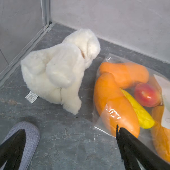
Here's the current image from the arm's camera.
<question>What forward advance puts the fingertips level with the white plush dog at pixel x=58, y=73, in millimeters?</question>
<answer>83 millimeters.</answer>
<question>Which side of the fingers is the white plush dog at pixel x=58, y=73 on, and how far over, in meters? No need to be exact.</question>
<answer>Left by 0.02 meters.</answer>
